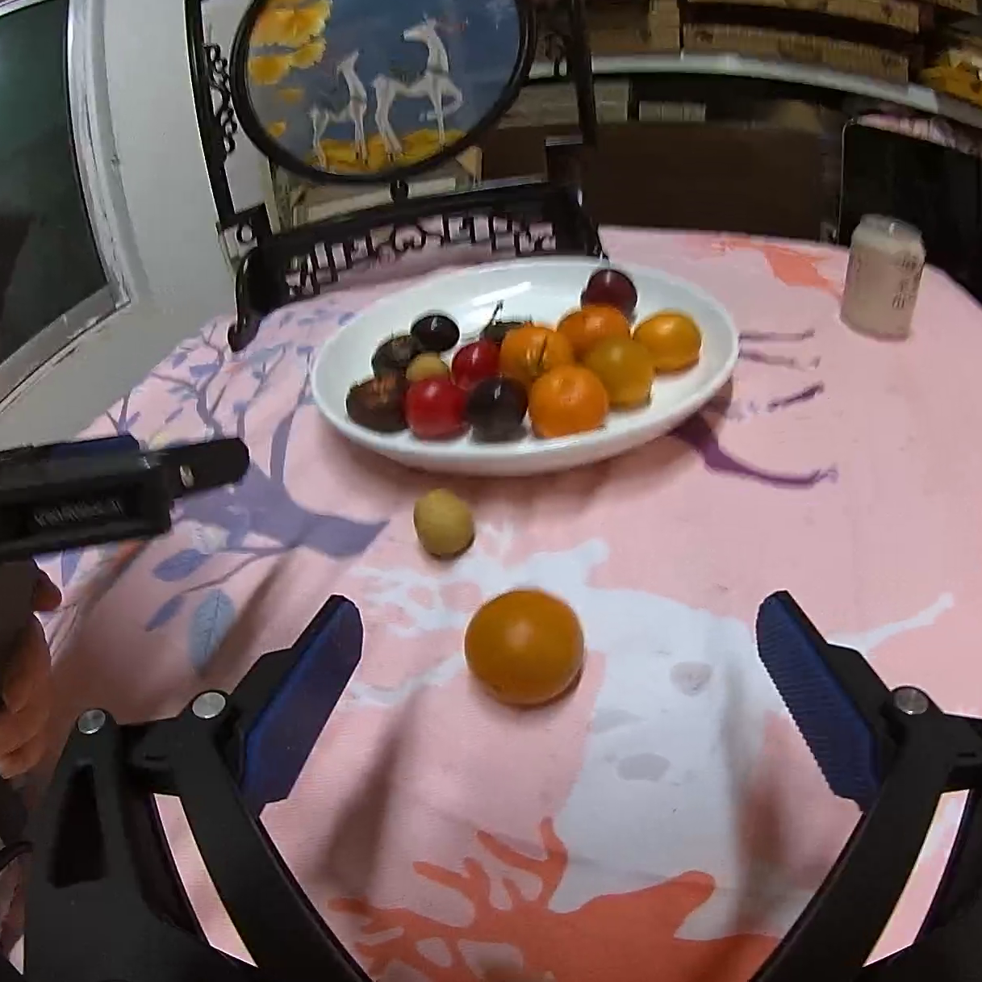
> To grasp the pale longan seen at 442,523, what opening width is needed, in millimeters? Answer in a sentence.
The width of the pale longan seen at 442,523 is 24 mm.
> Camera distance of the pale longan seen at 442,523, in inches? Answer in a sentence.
Measured from the camera, the pale longan seen at 442,523 is 7.4 in away.
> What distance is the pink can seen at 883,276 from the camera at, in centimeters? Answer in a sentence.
The z-distance from the camera to the pink can seen at 883,276 is 30.4 cm.
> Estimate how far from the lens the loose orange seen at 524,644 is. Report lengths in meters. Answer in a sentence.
The z-distance from the camera to the loose orange seen at 524,644 is 0.136 m.
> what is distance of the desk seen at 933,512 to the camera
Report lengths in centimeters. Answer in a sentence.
Along the camera's viewing axis, the desk seen at 933,512 is 18.8 cm out.
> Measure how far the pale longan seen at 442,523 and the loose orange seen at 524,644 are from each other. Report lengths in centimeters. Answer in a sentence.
The distance of the pale longan seen at 442,523 from the loose orange seen at 524,644 is about 6.9 cm.
